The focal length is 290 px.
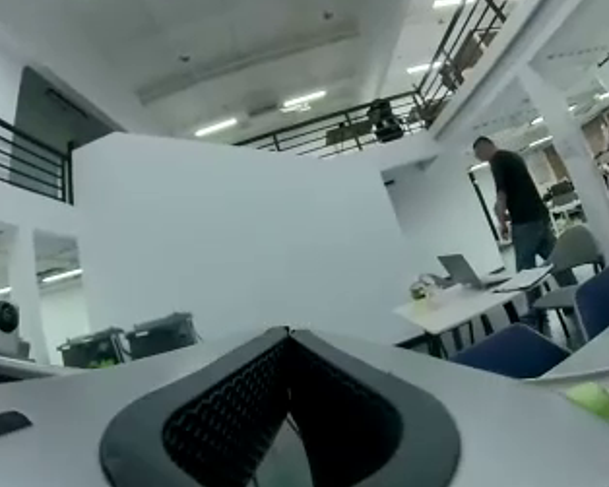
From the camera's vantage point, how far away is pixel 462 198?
17.773 feet

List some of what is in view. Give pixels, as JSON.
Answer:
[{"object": "vegetable", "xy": [598, 402]}]

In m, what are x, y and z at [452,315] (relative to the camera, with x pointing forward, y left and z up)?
(1.371, -0.720, -0.366)

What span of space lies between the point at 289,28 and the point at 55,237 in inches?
215.62

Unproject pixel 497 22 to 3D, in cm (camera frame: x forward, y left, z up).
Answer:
(263.3, -249.4, 262.7)

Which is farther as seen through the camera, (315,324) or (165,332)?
(315,324)

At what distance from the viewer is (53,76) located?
3.088 metres

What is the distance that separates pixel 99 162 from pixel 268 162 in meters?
2.335

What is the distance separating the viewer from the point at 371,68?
19.829 feet

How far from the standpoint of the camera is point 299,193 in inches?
124.35

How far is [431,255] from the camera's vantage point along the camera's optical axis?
17.104ft

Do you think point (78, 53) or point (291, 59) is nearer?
point (78, 53)

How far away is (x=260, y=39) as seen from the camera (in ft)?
16.039

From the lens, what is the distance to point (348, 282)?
3.075 m

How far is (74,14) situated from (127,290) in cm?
438.5

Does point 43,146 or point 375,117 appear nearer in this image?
point 43,146

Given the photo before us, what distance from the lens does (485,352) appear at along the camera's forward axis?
730mm

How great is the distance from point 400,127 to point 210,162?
3.576 meters
